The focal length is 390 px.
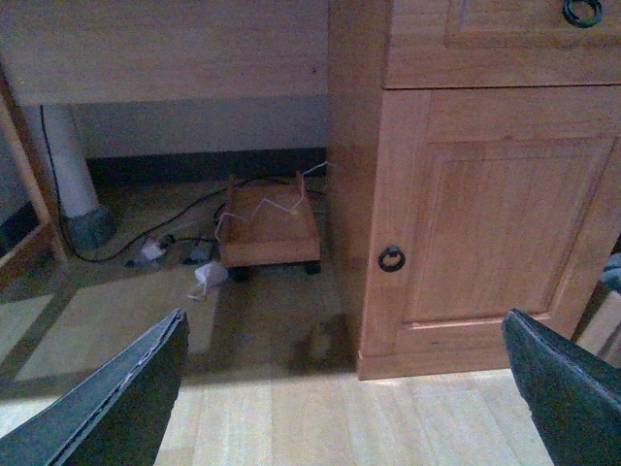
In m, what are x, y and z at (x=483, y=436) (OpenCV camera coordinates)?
(0.288, 0.331, 0.638)

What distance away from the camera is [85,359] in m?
0.78

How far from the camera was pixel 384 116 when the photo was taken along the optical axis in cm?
47.1

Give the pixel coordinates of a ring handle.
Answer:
[393, 258]

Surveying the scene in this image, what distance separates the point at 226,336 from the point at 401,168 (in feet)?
1.79

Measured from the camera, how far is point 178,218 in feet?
4.20

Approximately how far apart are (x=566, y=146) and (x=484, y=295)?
9.99 inches

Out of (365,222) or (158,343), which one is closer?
(158,343)

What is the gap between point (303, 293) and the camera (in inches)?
37.94

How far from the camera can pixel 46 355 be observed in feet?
2.61

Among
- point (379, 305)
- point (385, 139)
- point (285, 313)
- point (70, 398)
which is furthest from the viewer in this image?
point (285, 313)

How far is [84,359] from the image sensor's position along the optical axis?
782 millimetres

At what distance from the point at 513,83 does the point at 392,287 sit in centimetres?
32.5

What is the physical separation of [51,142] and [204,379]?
77.8cm

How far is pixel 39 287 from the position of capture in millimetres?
977

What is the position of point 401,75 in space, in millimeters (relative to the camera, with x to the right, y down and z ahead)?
(105, -189, 448)

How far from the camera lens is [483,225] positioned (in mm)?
570

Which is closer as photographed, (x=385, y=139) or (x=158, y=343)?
(x=158, y=343)
